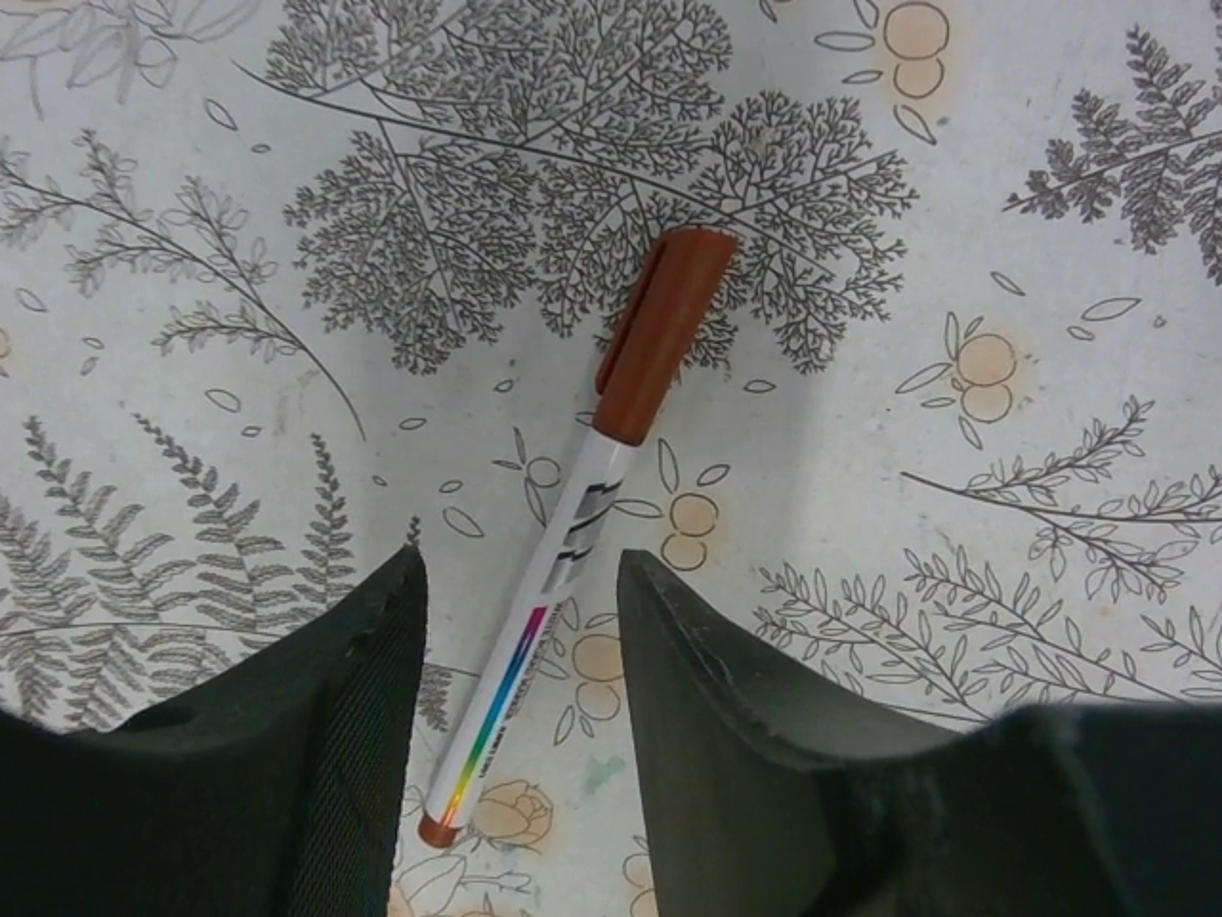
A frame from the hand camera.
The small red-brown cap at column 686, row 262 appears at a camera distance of 5.9 inches.
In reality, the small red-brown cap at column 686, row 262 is 0.6 inches wide.
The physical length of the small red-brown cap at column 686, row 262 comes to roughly 1.6 inches.
